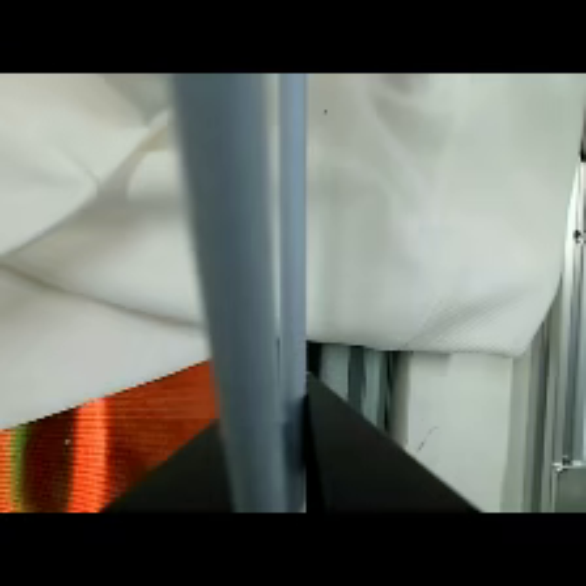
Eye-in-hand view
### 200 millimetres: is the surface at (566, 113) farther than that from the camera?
yes

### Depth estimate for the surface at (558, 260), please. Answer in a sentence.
The estimated depth of the surface at (558, 260) from the camera is 292 millimetres.

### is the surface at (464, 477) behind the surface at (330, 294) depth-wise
yes

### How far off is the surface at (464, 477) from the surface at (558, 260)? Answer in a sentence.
distance from the surface at (558, 260) to the surface at (464, 477) is roughly 115 millimetres

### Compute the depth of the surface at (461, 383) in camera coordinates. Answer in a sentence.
The distance between the lens and the surface at (461, 383) is 312 millimetres.

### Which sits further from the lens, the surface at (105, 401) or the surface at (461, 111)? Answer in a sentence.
Of the pair the surface at (461, 111) and the surface at (105, 401), the one farther out is the surface at (461, 111).

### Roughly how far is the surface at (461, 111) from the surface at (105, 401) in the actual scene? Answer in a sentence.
The Euclidean distance from the surface at (461, 111) to the surface at (105, 401) measures 207 millimetres.

